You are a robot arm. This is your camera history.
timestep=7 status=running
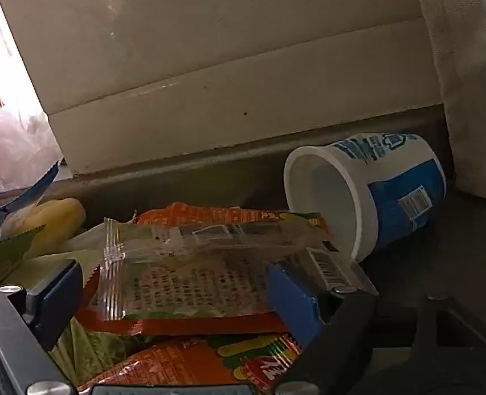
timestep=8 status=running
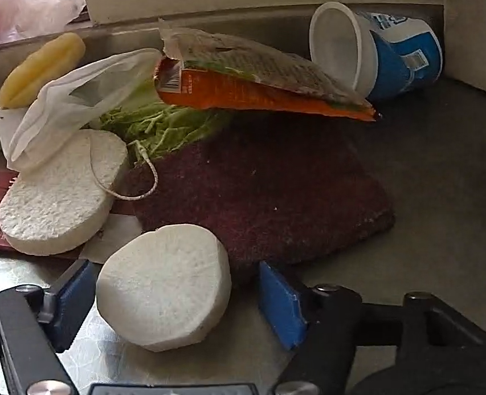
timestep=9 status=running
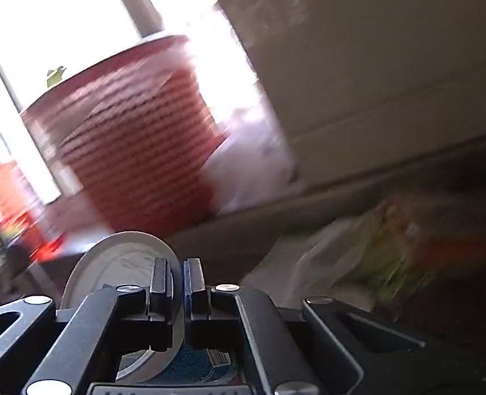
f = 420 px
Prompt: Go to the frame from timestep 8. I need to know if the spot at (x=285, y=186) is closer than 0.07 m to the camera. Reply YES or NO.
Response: NO

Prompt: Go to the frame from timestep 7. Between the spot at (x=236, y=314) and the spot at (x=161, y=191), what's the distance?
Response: Around 0.176 m.

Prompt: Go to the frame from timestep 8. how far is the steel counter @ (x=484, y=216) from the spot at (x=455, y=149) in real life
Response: Approximately 0.057 m.

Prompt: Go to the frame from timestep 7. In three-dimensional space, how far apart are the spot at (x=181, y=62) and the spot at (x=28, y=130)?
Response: 0.165 m

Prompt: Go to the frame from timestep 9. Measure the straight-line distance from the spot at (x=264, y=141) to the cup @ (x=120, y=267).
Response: roughly 0.348 m

